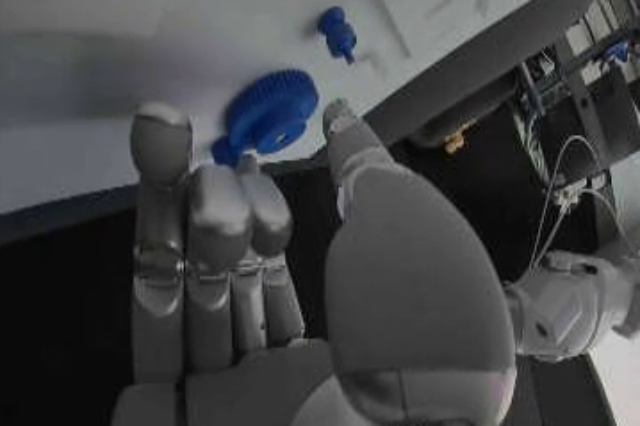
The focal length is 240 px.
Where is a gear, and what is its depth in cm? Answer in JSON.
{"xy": [270, 111], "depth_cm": 12.8}
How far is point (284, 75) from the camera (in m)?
0.120
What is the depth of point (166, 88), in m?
0.087
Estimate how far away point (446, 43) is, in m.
0.167
